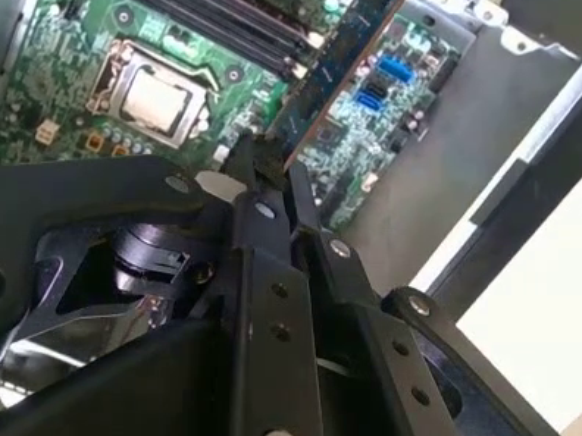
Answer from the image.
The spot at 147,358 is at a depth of 0.08 metres.
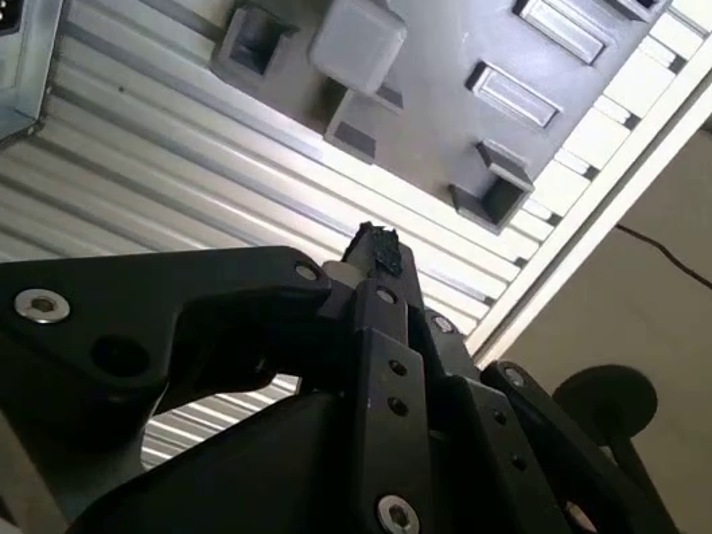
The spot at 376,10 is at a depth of 0.18 metres.
